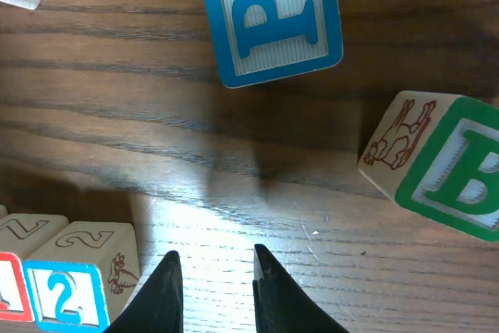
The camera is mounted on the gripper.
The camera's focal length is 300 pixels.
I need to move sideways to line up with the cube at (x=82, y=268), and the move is 0.042 m to the left.
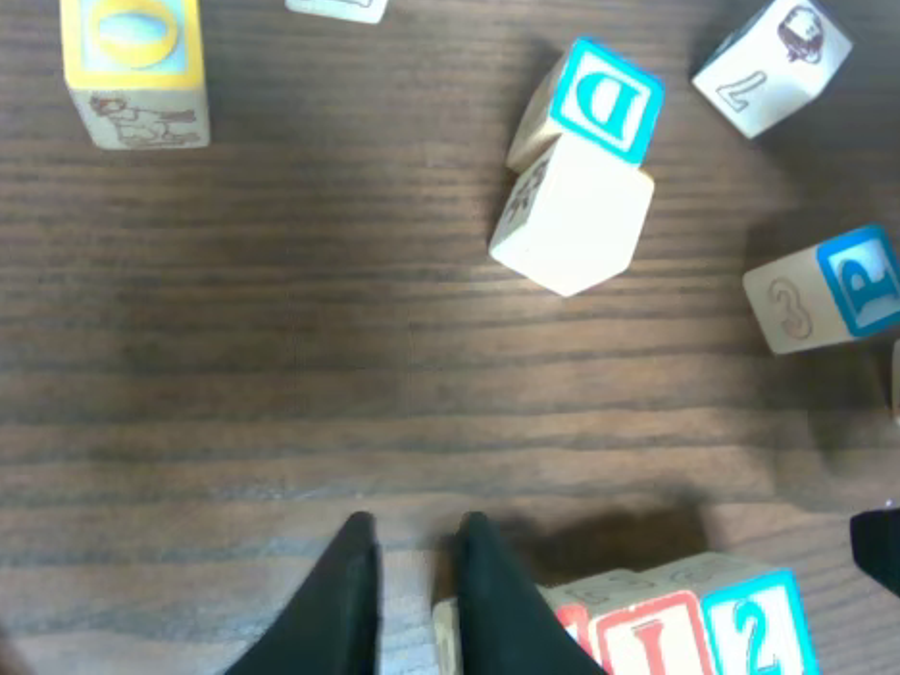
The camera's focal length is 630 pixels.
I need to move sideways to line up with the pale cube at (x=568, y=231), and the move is 0.041 m to the right.
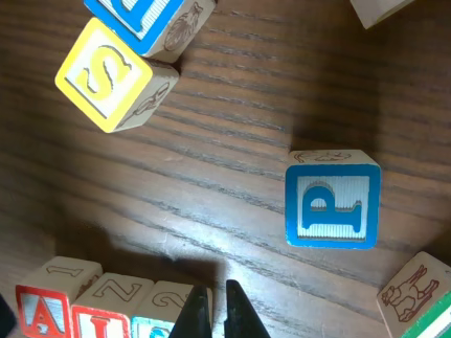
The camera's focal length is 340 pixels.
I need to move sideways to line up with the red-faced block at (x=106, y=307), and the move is 0.045 m to the left.
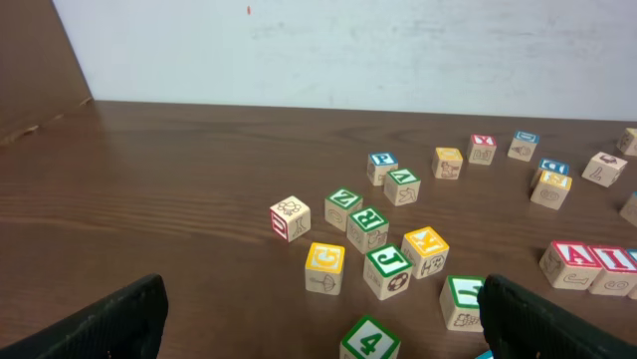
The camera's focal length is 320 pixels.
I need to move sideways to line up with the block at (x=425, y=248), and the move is 0.092 m to the right.
